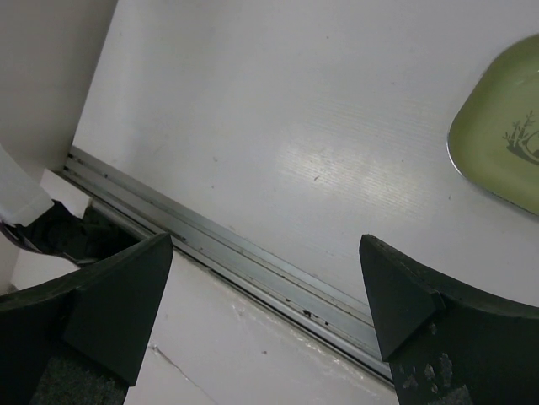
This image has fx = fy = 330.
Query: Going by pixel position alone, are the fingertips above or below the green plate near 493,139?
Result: below
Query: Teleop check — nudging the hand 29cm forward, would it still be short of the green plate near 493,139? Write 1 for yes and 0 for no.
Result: 0
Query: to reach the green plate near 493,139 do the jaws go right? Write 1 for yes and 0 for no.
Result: 1
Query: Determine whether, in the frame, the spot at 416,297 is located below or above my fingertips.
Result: below
